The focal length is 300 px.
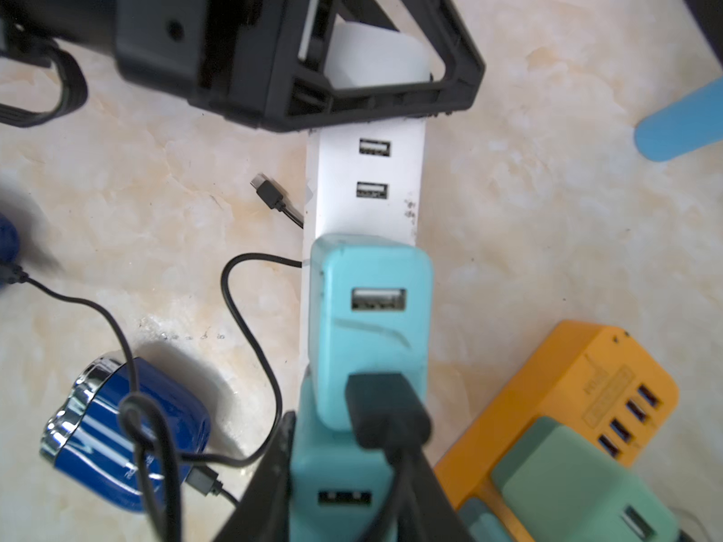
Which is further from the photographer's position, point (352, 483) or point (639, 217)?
point (639, 217)

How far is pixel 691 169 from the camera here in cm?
21.6

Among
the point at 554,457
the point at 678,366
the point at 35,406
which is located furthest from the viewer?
the point at 678,366

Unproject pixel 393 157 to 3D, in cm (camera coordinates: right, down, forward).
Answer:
(1.0, -3.6, 10.3)

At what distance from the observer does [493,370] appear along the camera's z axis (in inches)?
7.53

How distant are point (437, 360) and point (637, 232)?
152 millimetres

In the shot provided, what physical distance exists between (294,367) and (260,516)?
0.391ft

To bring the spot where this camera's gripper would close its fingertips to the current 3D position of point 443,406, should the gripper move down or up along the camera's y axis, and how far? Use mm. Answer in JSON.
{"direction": "down", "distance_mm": 27}

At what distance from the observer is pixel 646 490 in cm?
11.4

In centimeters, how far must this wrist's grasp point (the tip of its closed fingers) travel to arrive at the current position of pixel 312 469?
2.9

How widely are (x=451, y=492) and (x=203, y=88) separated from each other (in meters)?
0.187

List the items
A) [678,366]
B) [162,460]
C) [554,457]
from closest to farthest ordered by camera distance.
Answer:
1. [162,460]
2. [554,457]
3. [678,366]

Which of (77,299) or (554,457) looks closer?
(554,457)

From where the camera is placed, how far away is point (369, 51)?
0.094 m

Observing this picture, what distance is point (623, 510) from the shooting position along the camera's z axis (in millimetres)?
112

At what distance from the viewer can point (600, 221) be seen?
0.206 m

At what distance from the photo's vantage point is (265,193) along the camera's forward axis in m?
0.180

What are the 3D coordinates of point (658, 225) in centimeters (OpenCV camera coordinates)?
(19.0, -2.8, 21.0)

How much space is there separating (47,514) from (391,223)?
0.778 feet

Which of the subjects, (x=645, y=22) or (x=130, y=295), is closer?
(x=130, y=295)

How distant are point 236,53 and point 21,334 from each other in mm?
213

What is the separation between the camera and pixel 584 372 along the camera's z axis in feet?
0.537

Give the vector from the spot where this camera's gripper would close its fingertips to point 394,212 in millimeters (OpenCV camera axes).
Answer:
(18, -66, 8)

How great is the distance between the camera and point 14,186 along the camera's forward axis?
16.8 cm

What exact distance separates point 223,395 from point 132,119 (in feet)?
0.557

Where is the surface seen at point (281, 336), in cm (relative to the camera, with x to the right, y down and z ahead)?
(-4.9, 3.6, 17.9)

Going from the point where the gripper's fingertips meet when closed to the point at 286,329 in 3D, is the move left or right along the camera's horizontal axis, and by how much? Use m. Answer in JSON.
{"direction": "left", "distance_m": 0.039}
